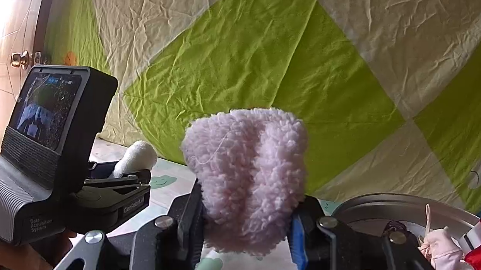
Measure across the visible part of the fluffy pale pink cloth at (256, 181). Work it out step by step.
Actual span ~ 4.7 cm
Edges: (200, 181), (304, 181)
Span in the image = 304 - 200 = 104 px
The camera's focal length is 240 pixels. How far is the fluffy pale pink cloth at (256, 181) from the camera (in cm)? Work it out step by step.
Distance from the camera = focal length * actual span / span in the image = 240 * 4.7 / 104 = 10.8 cm
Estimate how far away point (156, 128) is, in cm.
46.5
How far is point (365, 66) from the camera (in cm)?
32.6
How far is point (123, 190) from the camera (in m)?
0.159
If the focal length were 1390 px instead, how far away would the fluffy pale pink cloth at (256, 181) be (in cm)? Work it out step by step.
Distance from the camera = focal length * actual span / span in the image = 1390 * 4.7 / 104 = 62.8 cm
